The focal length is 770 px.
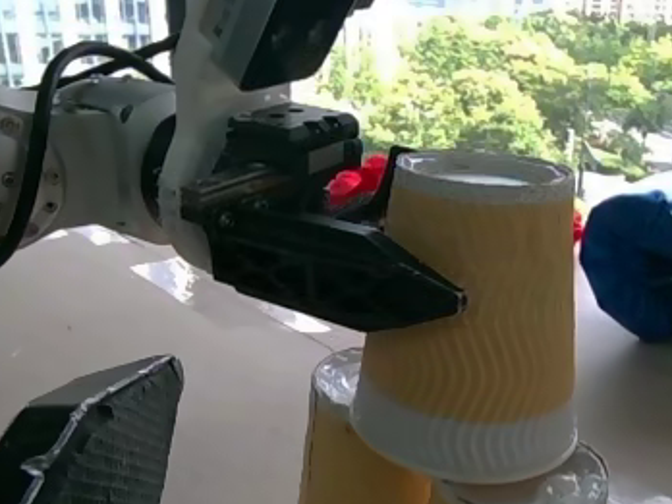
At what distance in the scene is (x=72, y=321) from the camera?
0.537 metres

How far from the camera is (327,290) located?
0.699 feet

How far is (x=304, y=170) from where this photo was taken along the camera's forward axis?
251 mm

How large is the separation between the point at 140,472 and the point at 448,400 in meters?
0.135

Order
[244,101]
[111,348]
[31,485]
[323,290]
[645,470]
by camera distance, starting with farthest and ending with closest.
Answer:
1. [111,348]
2. [645,470]
3. [244,101]
4. [323,290]
5. [31,485]

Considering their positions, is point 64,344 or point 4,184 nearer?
point 4,184

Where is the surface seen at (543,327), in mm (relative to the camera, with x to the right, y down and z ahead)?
(57, 21, 208)

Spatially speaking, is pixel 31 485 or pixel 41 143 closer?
pixel 31 485

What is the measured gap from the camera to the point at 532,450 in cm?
21.3

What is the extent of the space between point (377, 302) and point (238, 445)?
0.207m

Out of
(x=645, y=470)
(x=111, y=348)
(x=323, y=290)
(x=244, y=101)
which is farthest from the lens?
(x=111, y=348)

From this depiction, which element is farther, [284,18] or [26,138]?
[26,138]

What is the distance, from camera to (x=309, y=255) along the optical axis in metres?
0.210

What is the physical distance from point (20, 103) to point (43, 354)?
23.3 cm

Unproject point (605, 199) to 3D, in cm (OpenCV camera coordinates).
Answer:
(17.0, -3.3, 47.9)

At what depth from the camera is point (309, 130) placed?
25.3 cm

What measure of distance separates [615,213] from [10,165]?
1.129ft

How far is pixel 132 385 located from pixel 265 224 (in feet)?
0.441

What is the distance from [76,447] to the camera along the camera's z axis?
0.243 ft

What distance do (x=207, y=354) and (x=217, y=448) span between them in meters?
0.110

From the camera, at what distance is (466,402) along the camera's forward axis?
20.9 centimetres

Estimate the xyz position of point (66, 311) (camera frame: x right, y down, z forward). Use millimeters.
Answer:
(-190, 43, 552)

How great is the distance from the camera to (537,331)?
8.16 inches
